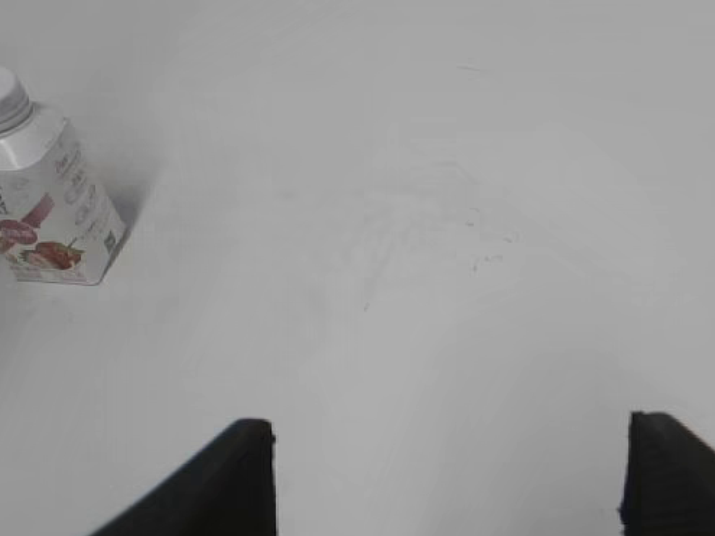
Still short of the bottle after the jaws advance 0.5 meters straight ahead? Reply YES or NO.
NO
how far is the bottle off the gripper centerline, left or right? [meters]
left by 0.215 meters
